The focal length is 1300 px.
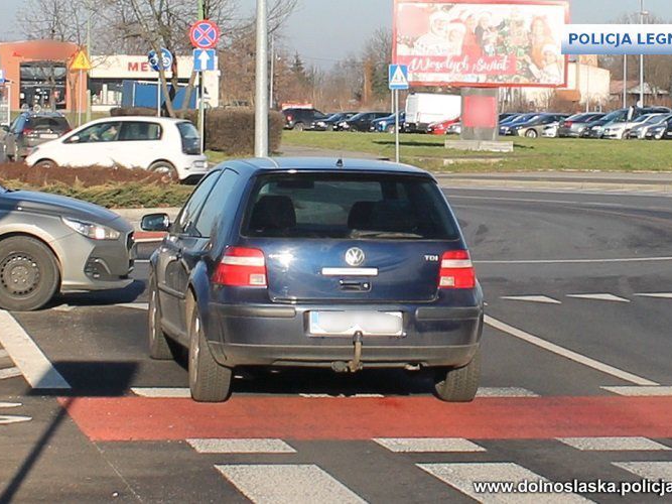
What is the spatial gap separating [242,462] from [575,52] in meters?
46.5

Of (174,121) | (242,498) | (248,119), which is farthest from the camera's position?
(248,119)

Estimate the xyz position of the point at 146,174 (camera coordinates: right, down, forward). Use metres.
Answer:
(-3.35, -1.36, 22.91)

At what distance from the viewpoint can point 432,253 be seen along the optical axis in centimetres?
782

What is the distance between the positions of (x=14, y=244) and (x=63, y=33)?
4911 cm

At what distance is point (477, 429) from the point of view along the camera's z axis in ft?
25.2

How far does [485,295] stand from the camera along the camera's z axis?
46.0 feet

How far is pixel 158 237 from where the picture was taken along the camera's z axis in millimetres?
18927

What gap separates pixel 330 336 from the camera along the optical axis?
7.61 metres

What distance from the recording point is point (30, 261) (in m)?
11.8

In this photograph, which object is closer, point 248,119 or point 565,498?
point 565,498

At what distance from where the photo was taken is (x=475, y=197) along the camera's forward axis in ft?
96.5

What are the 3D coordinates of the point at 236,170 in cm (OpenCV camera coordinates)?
(-66, -54, 858)

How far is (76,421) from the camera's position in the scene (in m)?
7.60

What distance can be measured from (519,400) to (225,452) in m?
2.45

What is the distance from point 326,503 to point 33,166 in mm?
17595

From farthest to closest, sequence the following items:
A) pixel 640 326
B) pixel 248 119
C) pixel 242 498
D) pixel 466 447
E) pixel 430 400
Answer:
1. pixel 248 119
2. pixel 640 326
3. pixel 430 400
4. pixel 466 447
5. pixel 242 498

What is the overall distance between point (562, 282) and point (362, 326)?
26.5 ft

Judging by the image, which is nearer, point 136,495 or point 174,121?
point 136,495

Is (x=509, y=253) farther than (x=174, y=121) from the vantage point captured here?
No

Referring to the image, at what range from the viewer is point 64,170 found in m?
21.9

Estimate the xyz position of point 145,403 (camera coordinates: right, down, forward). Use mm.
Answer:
(-1210, 963, 8221)

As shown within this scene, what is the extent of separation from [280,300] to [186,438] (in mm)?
987
